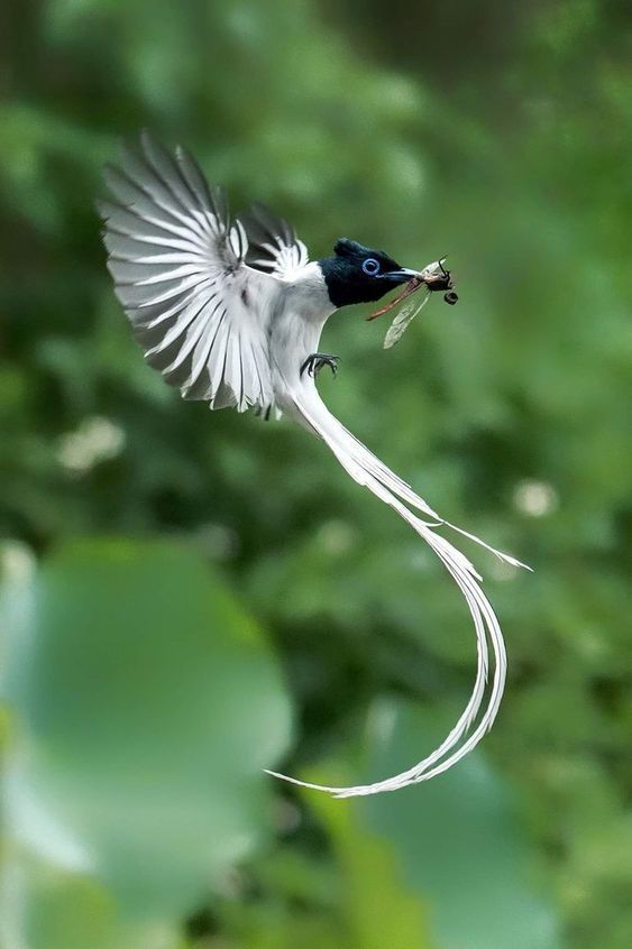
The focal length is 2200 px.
the dragonfly @ (414, 305) span (cm) = 4
